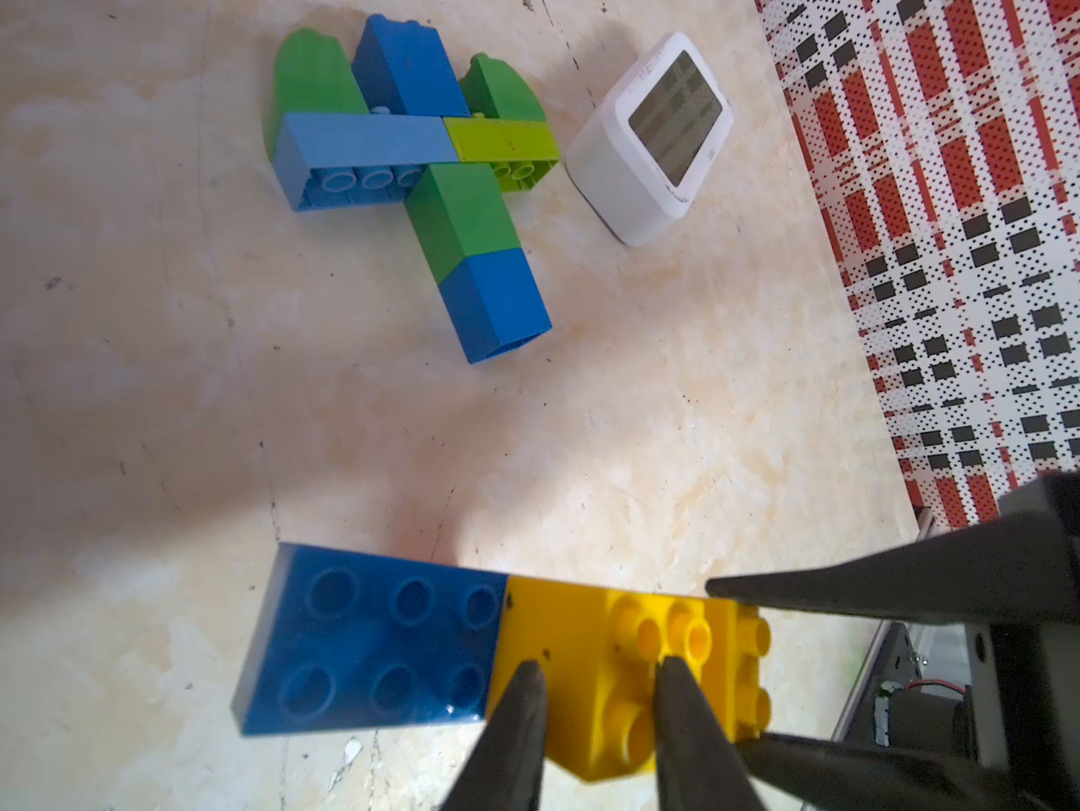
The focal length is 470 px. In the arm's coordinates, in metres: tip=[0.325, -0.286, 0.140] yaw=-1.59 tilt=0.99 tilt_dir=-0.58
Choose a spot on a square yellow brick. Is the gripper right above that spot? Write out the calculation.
Square yellow brick: pixel (556, 627)
Going straight down, the gripper lands at: (597, 685)
Error right in the image ≈ -0.005 m
Error up in the image ≈ 0.010 m
Image right, in the arm's axes = (cos(yaw), sin(yaw)) = (cos(-1.59), sin(-1.59)) = (-0.019, -1.000)
Image up, in the arm's axes = (-sin(yaw), cos(yaw)) = (1.000, -0.019)
Move = error right * image right + error up * image up = -0.005 * (-0.019, -1.000) + 0.010 * (1.000, -0.019) = (0.010, 0.005) m
Goal = tip + move = (0.325, -0.286) + (0.010, 0.005) = (0.335, -0.281) m
Length of the move = sqrt(0.010^2 + 0.005^2) = 0.011 m
Lined up (within 0.02 m)? 0.011 < 0.02, so yes
